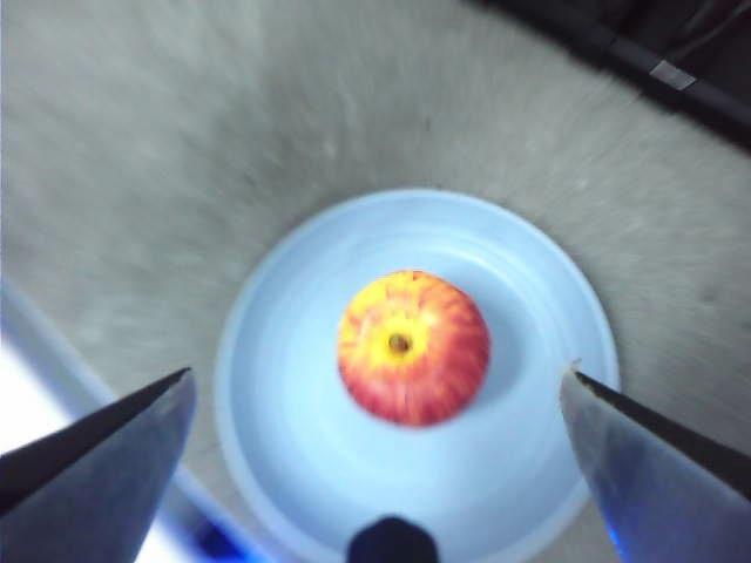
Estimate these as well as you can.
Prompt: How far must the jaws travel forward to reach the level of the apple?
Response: around 75mm

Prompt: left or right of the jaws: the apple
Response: right

